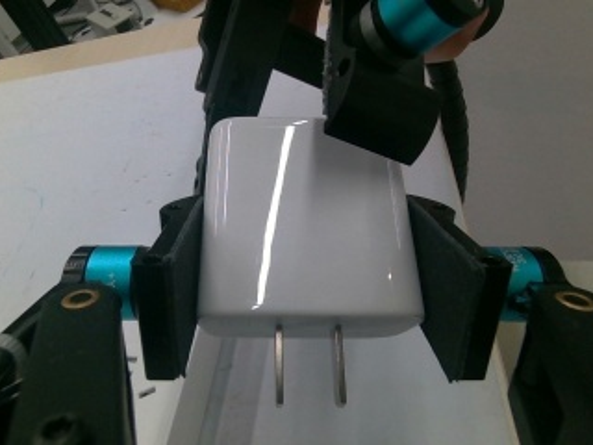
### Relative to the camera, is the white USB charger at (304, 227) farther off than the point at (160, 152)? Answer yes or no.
No

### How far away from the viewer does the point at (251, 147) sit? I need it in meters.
0.090

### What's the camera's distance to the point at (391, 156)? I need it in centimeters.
11.3

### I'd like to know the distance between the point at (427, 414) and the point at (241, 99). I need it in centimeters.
15.2

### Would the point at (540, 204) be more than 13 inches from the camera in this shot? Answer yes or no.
Yes

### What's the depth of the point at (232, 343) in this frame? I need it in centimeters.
20.9

